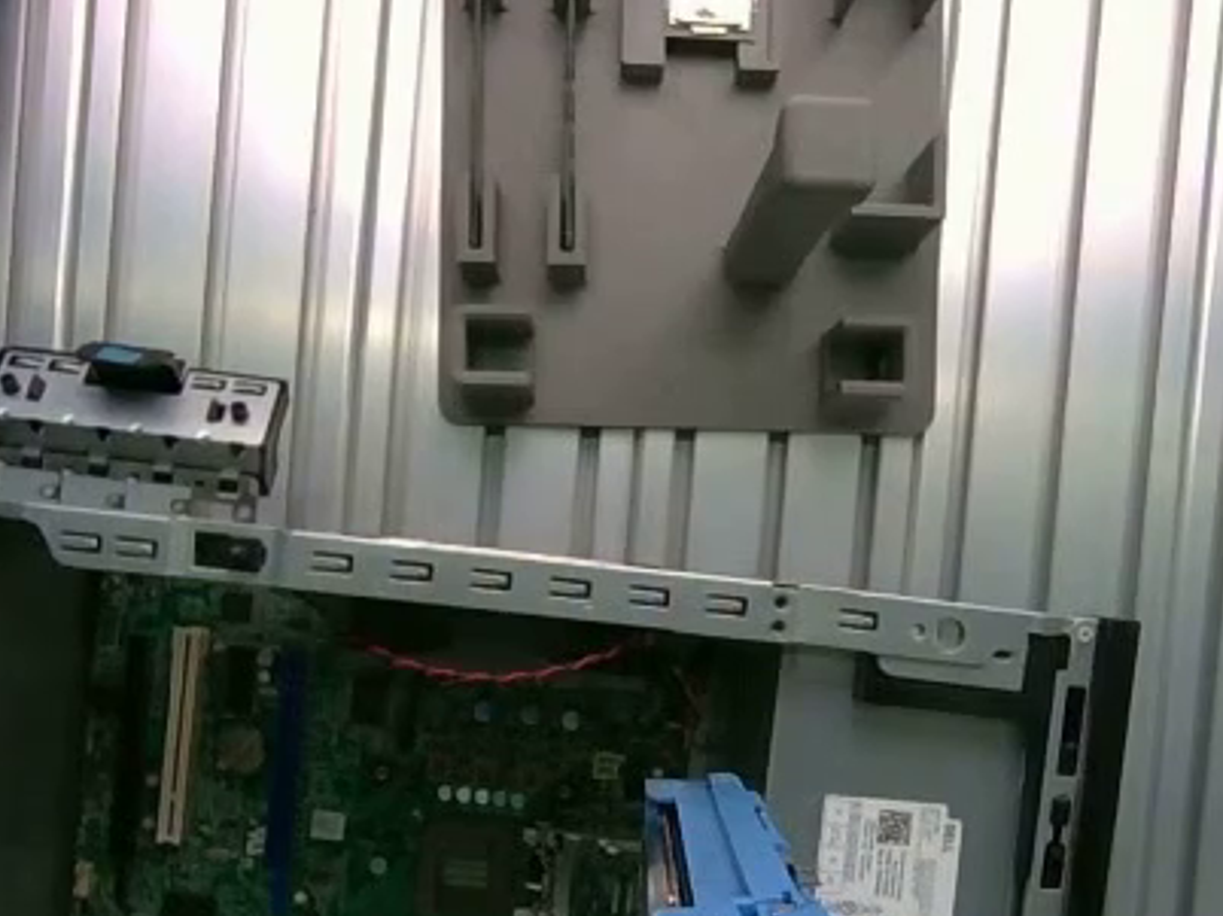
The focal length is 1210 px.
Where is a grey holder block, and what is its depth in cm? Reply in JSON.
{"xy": [816, 178], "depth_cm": 36.2}
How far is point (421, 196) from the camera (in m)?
0.495
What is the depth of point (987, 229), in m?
0.511
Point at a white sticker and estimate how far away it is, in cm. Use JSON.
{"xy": [889, 856], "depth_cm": 35.7}
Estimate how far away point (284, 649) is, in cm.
48.0
